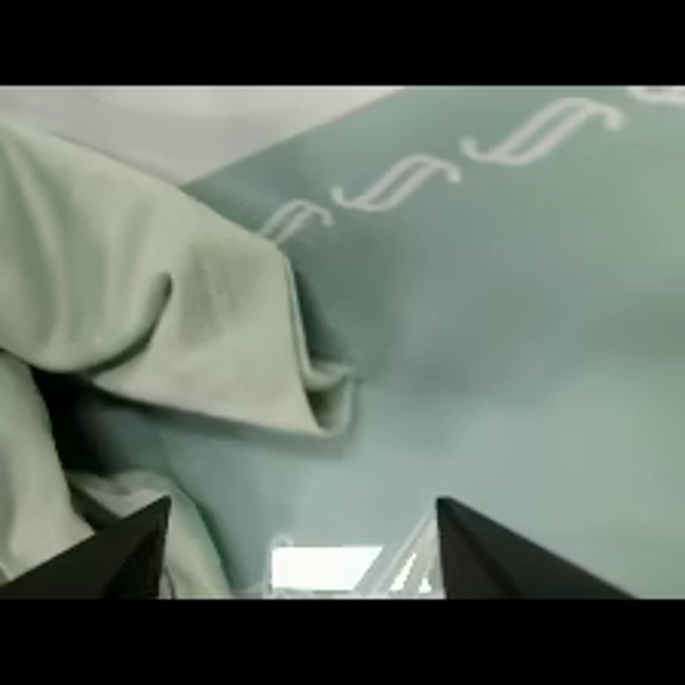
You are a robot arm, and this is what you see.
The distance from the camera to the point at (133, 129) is 209 millimeters.
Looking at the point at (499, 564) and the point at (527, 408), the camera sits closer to the point at (499, 564).
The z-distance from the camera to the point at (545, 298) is 168 millimeters.
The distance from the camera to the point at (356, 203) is 183 millimeters.
